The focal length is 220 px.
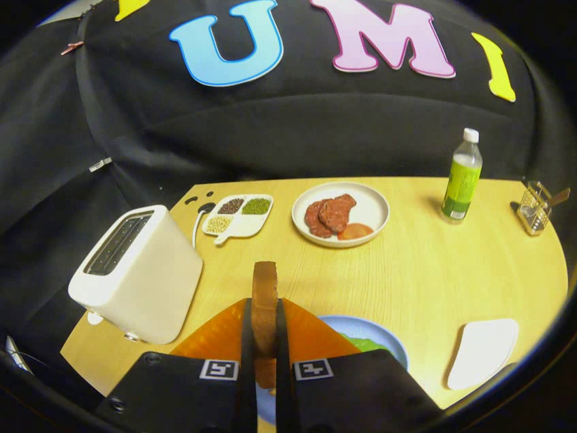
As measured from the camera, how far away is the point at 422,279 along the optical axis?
302 mm

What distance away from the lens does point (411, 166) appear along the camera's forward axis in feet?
1.87

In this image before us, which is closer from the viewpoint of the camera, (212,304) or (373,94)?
(212,304)

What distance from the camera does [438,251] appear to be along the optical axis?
337 millimetres

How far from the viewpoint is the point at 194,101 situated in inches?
21.10

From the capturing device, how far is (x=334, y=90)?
1.537 feet

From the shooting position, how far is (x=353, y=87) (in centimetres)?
45.4

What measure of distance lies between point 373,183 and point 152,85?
75.3cm

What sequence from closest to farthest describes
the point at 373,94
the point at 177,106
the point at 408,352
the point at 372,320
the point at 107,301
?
the point at 107,301
the point at 408,352
the point at 372,320
the point at 373,94
the point at 177,106

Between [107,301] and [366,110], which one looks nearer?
[107,301]

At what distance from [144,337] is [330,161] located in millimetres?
631

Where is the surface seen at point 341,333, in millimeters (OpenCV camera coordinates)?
(73, 175, 249)

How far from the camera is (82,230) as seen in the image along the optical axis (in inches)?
22.10

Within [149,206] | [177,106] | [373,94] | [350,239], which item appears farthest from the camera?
[177,106]

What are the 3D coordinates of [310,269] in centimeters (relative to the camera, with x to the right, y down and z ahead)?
(3.8, 10.3, 36.7)

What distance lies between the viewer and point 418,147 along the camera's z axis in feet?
1.72

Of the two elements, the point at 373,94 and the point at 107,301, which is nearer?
the point at 107,301

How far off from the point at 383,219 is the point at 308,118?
0.35m

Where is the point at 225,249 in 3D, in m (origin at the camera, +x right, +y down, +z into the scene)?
(-0.128, 0.079, 0.439)

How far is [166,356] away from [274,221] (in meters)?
0.43

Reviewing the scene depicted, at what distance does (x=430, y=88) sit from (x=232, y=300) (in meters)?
0.72

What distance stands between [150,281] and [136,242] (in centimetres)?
6.1

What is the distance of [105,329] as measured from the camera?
27.1 cm
